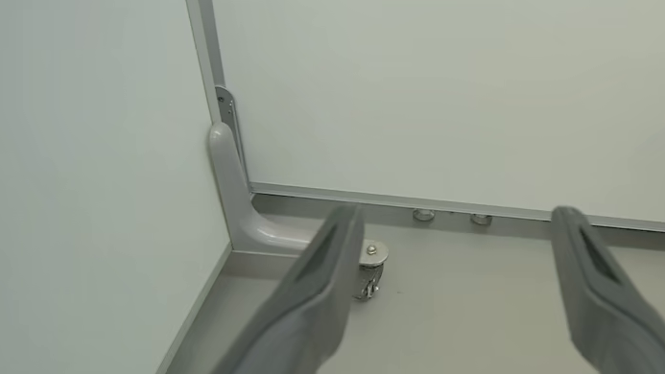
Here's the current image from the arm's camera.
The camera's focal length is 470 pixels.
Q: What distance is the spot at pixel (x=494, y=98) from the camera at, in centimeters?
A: Approx. 61.1 cm
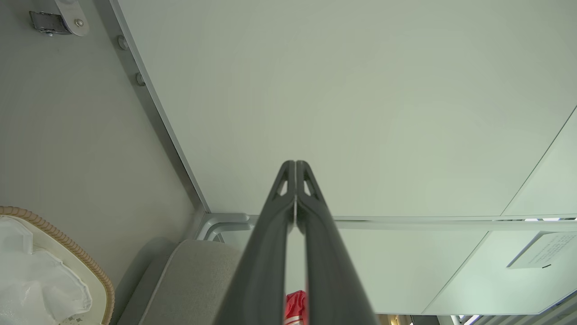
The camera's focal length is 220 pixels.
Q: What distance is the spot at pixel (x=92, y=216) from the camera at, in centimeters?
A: Approx. 48.5 cm
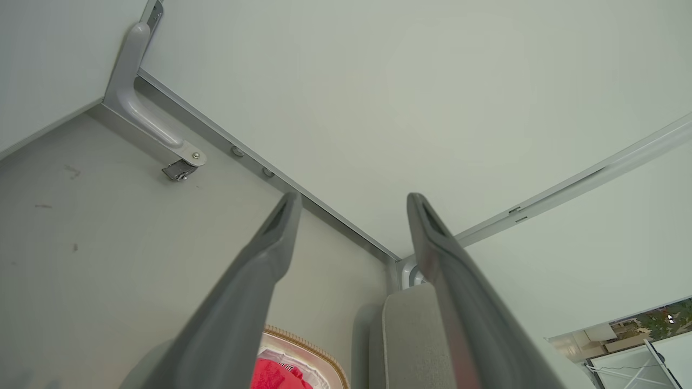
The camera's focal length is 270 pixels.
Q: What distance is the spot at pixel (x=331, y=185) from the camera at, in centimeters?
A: Approx. 74.9 cm
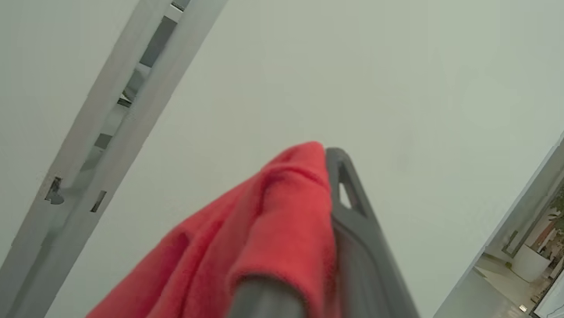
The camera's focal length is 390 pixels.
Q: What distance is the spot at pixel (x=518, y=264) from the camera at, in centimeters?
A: Approx. 384.1 cm
